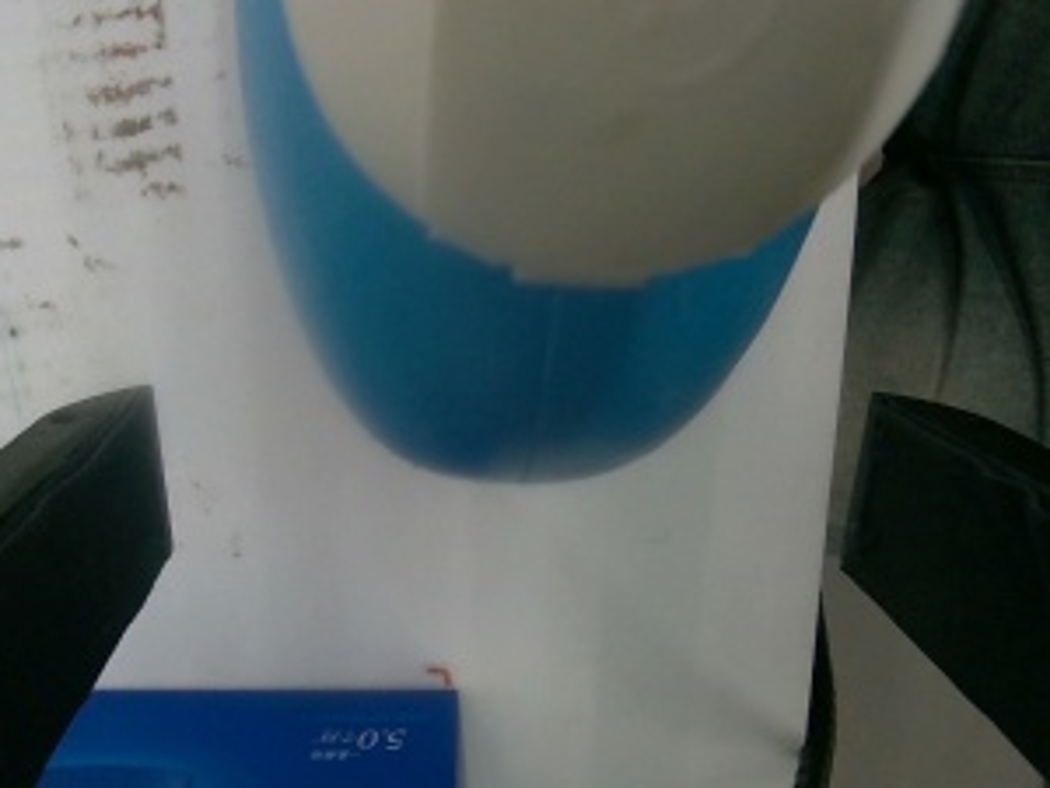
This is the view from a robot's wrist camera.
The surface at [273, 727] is 2 centimetres above the work surface.
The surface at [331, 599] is 0 centimetres above the work surface.
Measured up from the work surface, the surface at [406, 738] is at 3 centimetres.
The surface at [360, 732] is 3 centimetres above the work surface.
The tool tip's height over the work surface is 15 centimetres.
